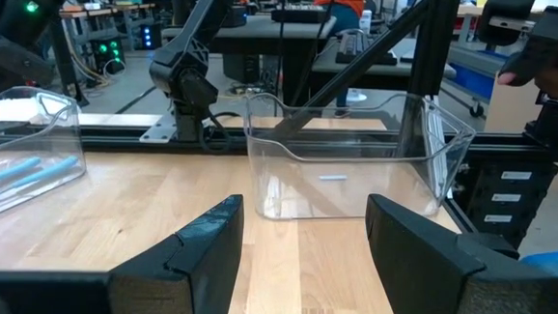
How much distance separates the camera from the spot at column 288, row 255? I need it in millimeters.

321mm

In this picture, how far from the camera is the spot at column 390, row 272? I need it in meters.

0.089m

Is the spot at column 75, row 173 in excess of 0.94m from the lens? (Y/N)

N

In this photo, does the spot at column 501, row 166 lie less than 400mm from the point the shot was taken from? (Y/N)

N

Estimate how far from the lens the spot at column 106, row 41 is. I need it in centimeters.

378.1cm

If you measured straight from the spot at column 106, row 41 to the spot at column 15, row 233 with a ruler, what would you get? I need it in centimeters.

417.3cm

